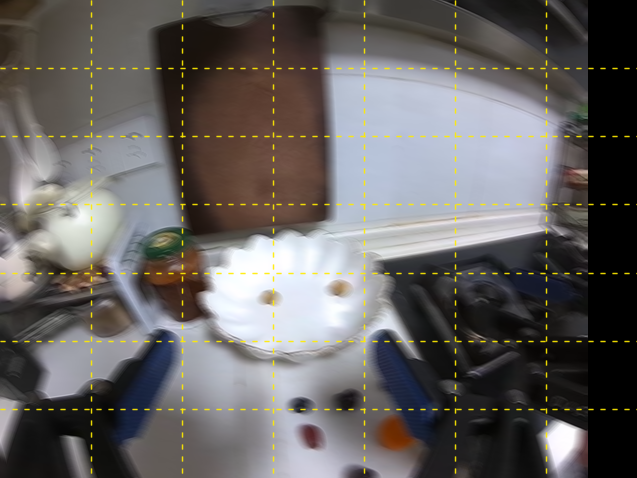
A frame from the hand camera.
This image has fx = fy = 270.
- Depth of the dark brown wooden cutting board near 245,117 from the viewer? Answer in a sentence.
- The depth at the dark brown wooden cutting board near 245,117 is 0.384 m.
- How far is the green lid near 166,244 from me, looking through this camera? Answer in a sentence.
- The distance from the camera to the green lid near 166,244 is 0.358 m.
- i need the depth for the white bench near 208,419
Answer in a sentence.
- Measured from the camera, the white bench near 208,419 is 0.265 m away.
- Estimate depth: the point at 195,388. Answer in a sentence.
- The distance between the lens and the point at 195,388 is 0.305 m.
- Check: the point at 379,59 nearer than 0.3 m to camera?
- No.
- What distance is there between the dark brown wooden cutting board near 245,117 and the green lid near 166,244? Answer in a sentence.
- The segment joining the dark brown wooden cutting board near 245,117 and the green lid near 166,244 has a length of 0.230 m.
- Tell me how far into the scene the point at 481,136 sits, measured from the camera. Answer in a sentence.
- The point at 481,136 is at a depth of 0.473 m.
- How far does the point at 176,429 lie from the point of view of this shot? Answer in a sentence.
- The camera sees the point at 176,429 at a depth of 0.248 m.
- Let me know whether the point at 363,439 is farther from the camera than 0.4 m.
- No.
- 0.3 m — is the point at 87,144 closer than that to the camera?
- No.
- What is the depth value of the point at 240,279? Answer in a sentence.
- The range from the camera to the point at 240,279 is 0.458 m.
